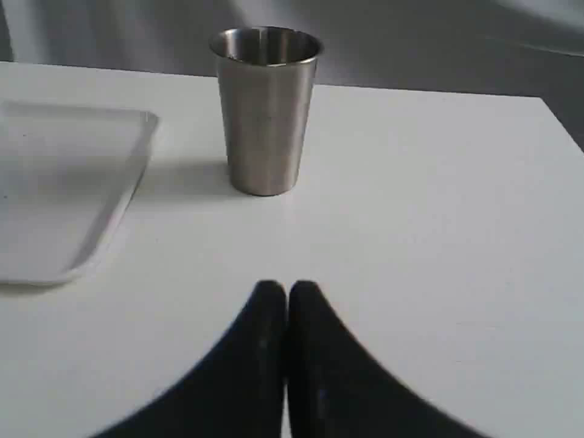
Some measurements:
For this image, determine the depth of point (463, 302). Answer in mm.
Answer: 380 millimeters
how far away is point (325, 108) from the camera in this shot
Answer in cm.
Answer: 62.5 centimeters
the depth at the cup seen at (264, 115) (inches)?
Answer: 16.1 inches
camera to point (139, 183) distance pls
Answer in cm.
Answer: 47.2 centimeters
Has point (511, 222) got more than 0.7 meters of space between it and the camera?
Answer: Nope
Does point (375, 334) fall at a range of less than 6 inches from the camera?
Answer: Nope
